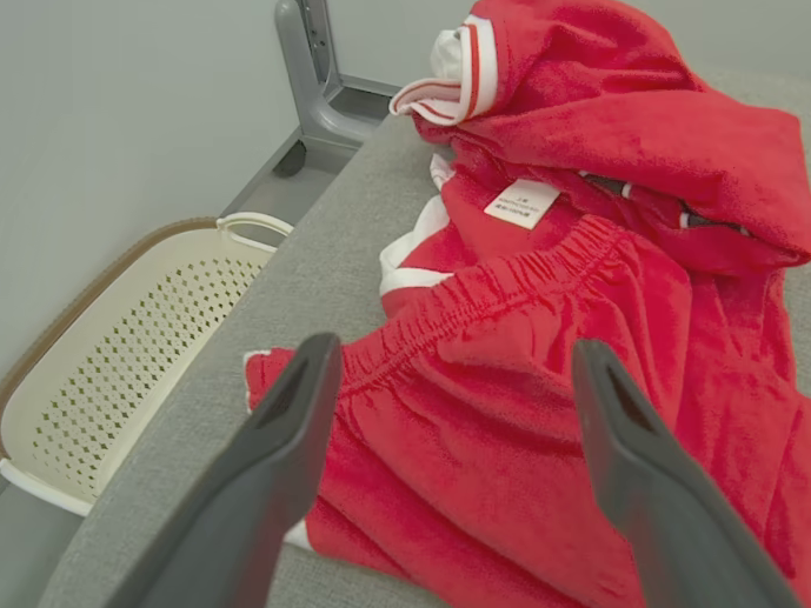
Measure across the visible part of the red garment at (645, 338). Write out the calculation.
Real span ≈ 16.4 cm
Opposite edges: (382, 284), (794, 369)
Apparent span = √((794 - 382)² + (369 - 284)²) = 421 px
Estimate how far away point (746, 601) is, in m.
0.061
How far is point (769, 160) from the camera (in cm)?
21.9
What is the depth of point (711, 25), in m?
0.675
